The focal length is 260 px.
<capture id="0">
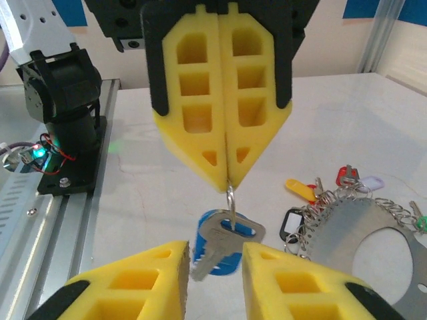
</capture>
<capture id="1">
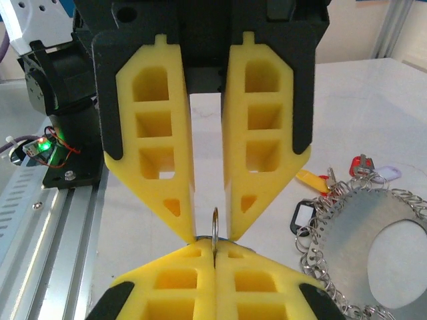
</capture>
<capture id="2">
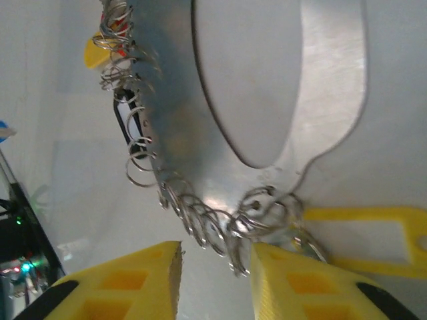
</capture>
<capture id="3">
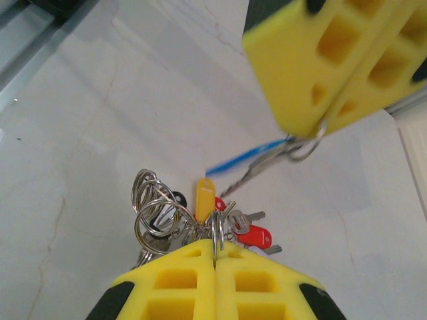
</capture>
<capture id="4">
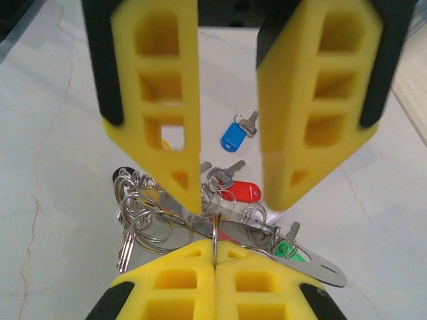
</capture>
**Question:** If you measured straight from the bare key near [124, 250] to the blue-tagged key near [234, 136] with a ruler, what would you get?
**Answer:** 17 cm.

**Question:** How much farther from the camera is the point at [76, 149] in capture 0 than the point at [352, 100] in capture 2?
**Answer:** 29 cm.

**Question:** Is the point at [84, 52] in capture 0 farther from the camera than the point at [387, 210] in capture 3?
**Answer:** No.

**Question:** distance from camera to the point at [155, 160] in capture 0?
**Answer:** 40 cm.

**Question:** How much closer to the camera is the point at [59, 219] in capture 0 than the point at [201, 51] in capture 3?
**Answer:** 5 cm.

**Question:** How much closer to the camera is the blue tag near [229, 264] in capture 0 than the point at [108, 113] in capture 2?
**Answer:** 7 cm.

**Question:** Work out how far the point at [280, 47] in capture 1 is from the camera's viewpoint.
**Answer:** 8 cm.

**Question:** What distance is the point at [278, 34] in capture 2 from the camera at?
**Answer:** 10 cm.

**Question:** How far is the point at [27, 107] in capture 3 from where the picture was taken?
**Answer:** 20 cm.

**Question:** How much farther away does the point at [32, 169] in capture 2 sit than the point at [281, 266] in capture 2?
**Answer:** 28 cm.

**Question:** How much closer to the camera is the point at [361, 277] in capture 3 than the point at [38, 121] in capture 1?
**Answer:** 13 cm.

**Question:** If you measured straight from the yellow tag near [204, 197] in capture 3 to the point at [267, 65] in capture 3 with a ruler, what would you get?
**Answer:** 18 cm.

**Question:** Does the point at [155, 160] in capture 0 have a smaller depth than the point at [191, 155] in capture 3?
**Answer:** No.

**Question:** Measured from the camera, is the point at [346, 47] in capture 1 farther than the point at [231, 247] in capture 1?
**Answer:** Yes.

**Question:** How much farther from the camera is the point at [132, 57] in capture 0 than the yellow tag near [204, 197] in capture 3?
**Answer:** 39 cm.

